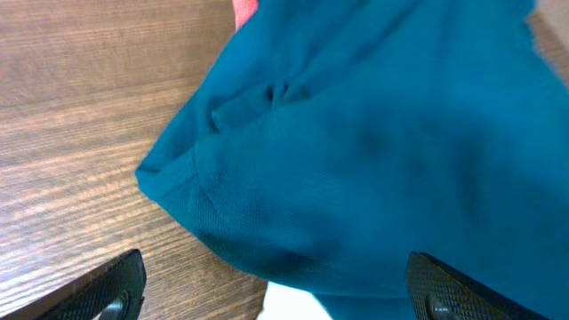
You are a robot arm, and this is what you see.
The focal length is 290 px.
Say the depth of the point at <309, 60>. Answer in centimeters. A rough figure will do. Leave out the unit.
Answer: 17
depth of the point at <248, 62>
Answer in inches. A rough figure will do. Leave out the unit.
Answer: 6
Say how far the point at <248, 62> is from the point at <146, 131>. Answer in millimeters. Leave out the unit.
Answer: 66
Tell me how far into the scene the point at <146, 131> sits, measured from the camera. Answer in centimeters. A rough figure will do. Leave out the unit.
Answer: 15
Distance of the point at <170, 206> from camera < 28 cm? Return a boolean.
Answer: True
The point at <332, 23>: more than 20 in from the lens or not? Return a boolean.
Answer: False
